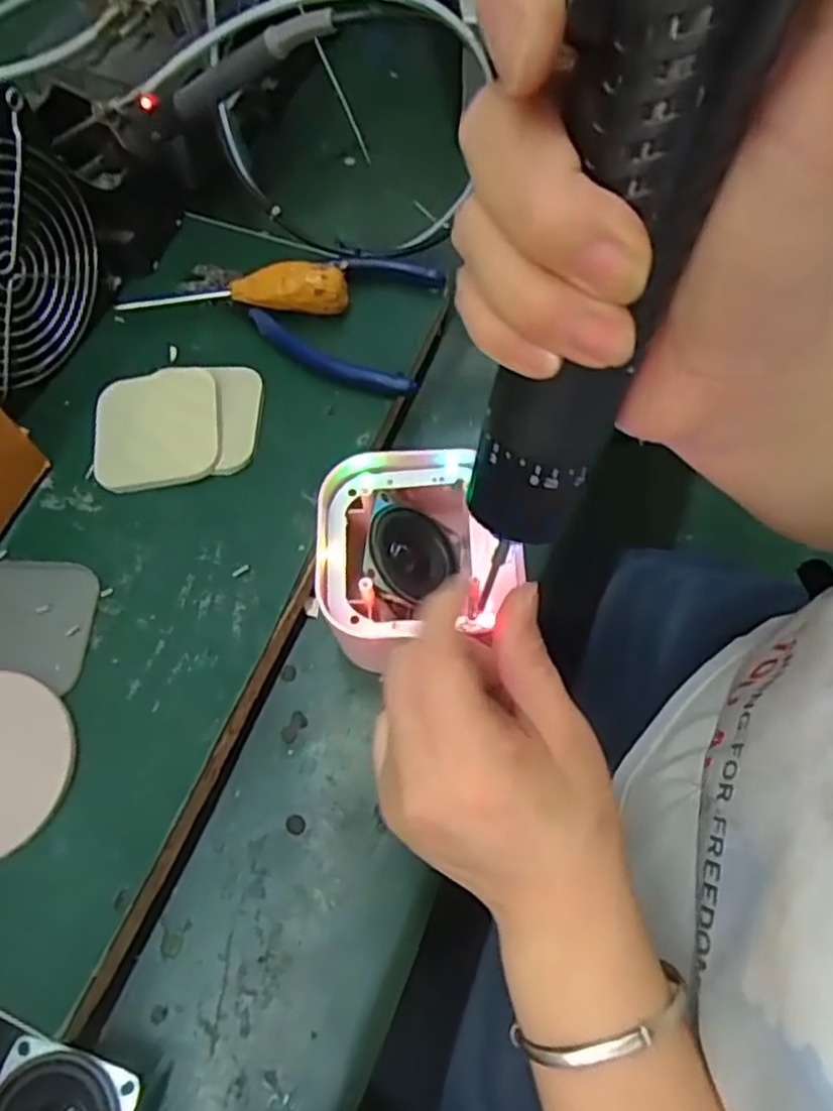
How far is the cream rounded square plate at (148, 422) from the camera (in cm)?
36.8
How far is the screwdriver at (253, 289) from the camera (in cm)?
40.2
